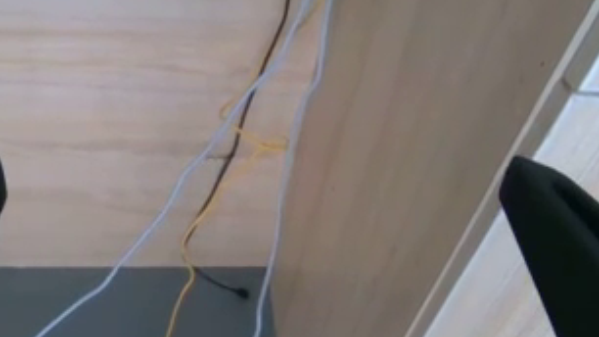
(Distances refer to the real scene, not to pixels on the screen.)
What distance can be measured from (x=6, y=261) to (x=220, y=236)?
389mm

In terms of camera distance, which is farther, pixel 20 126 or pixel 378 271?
pixel 20 126

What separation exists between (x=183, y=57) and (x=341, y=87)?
0.22 m

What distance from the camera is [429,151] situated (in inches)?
22.83

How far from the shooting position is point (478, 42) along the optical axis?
51.0cm

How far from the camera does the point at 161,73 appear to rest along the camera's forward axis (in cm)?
89.8

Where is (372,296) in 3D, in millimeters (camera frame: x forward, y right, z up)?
(695, 76, -135)

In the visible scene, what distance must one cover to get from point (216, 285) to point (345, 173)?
471 millimetres

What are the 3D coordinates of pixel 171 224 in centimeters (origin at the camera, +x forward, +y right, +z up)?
(110.6, -21.7, -9.8)

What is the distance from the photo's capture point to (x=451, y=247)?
53.6 cm

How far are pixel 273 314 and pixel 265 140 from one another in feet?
1.09

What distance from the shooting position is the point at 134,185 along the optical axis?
40.65 inches

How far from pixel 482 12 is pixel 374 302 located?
315 millimetres

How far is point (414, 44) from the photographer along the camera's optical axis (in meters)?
0.62

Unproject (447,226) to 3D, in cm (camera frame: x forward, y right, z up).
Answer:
(54.6, 11.7, -4.8)

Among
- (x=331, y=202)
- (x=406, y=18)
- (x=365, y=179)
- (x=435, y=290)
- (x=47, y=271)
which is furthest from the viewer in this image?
(x=47, y=271)

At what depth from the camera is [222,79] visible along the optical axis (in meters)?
0.92

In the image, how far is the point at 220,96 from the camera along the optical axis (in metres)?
0.94

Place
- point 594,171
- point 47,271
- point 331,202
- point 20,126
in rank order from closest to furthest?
1. point 594,171
2. point 331,202
3. point 20,126
4. point 47,271

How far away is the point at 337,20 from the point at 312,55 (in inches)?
3.40

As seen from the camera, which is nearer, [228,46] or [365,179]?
[365,179]

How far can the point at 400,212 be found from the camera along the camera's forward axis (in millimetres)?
636
